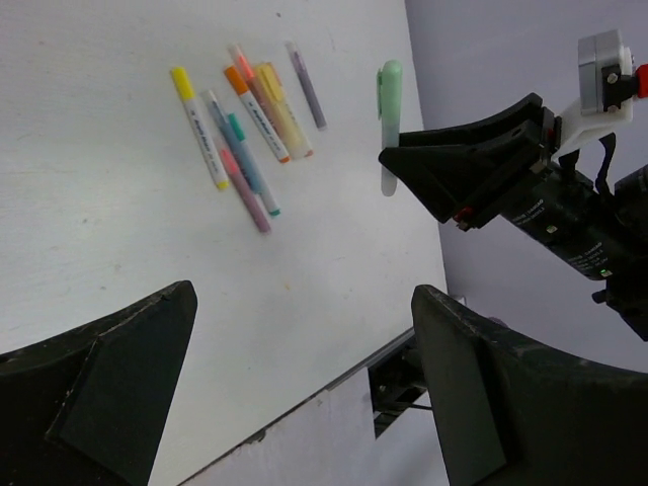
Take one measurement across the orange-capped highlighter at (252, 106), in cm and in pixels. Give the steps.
True size ≈ 12.1 cm
Endpoints: (228, 67), (286, 161)
Size in the image = √((286 − 228)² + (161 − 67)²) = 110 px
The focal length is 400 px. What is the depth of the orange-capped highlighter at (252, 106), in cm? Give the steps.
Depth = focal length × true size / size in the image = 400 × 12.1 / 110 = 44.0 cm
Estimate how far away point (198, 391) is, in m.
0.379
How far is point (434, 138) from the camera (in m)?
0.339
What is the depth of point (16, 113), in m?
0.284
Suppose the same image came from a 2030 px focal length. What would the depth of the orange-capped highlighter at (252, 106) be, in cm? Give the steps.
Depth = focal length × true size / size in the image = 2030 × 12.1 / 110 = 223.3 cm
